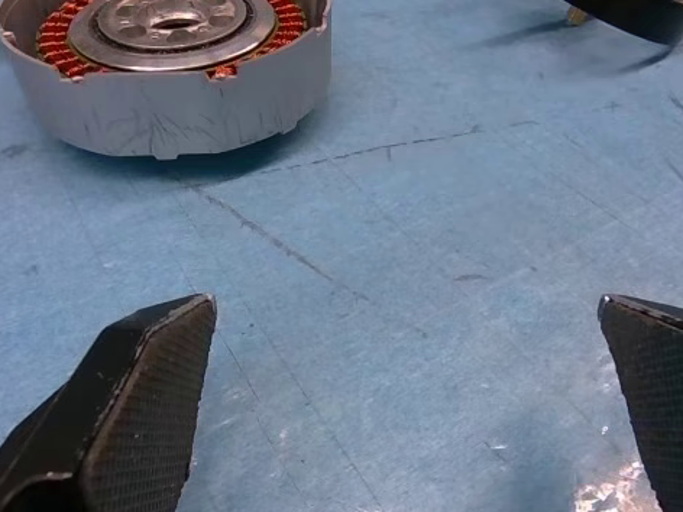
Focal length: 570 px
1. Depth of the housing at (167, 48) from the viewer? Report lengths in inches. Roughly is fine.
Around 6 inches.
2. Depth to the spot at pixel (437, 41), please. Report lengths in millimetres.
Maybe 229 millimetres.
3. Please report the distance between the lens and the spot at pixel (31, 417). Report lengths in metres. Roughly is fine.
About 0.07 metres from the camera.
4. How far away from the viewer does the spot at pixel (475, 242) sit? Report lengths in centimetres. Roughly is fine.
15 centimetres.
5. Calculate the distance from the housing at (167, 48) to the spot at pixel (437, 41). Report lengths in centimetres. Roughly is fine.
It's about 11 centimetres.
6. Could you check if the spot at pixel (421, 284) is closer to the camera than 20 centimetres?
Yes
